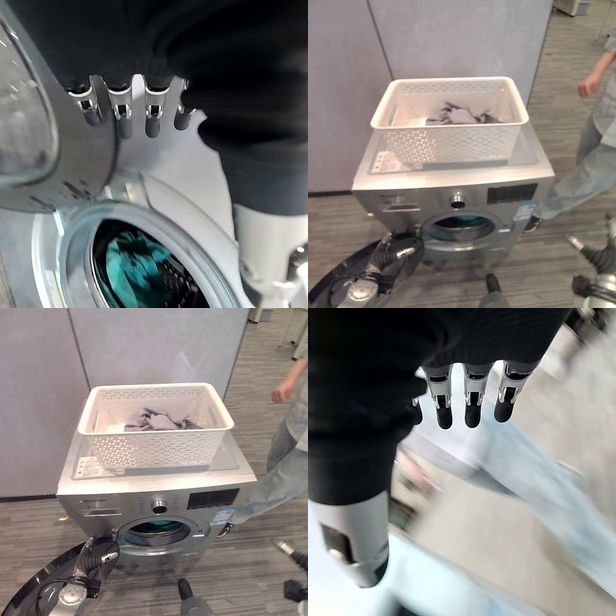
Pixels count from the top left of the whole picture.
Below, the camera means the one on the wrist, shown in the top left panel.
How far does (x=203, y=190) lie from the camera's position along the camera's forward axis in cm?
21.9

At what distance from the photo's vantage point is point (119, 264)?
0.455m

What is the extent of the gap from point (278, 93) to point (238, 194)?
1.44 inches

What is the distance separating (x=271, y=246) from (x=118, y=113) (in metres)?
0.126

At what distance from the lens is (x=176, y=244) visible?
9.54 inches

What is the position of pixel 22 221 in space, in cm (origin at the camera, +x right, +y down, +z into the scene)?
(-26.6, 13.7, 38.5)

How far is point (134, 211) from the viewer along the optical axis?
269 mm

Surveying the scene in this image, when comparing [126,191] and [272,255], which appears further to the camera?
[126,191]

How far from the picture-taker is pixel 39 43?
0.076 m

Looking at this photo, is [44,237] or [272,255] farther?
[44,237]

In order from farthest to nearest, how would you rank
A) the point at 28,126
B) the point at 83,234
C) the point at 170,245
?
the point at 83,234
the point at 170,245
the point at 28,126

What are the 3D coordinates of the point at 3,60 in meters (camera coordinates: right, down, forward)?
(-0.134, -0.083, 0.176)

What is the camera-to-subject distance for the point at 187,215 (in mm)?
232

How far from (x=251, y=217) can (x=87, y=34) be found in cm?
8.6

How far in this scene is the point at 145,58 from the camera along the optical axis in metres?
0.077

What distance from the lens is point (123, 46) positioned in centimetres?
7.3

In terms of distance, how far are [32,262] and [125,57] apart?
454mm
